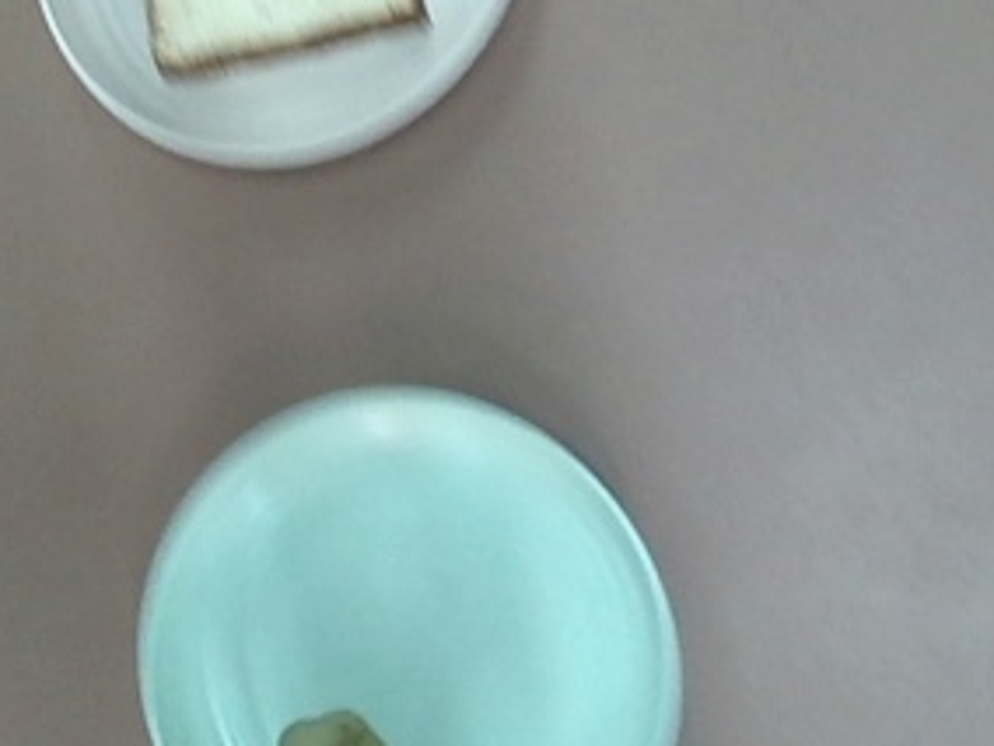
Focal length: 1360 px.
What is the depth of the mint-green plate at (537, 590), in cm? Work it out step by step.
True span ≈ 19.9 cm
Edges: (148, 586), (681, 688)
Span in pixels = √((681 - 148)² + (688 - 586)²) = 543 px
Depth = focal length × true span / span in pixels = 1360 × 19.9 / 543 = 49.8 cm
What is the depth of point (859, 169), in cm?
48.8
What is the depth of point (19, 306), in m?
0.55
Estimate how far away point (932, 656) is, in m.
0.48
